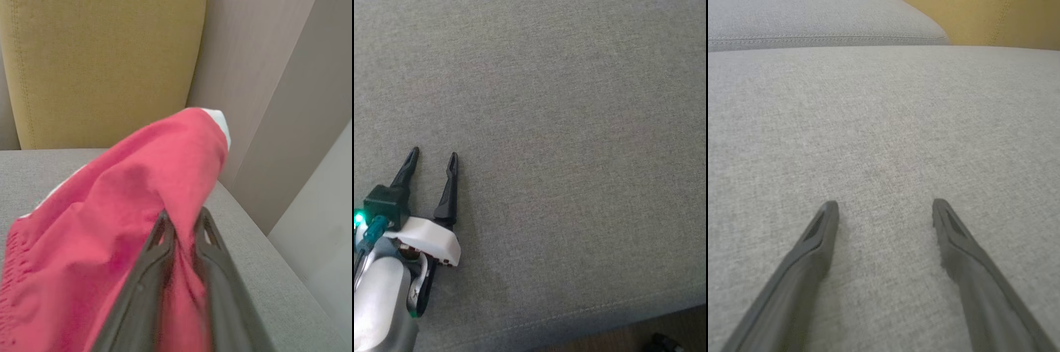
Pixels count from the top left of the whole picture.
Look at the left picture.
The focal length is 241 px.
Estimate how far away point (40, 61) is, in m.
0.33
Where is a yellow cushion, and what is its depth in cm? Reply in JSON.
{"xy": [98, 68], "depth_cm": 35.8}
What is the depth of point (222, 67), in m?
0.40
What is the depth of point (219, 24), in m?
0.39
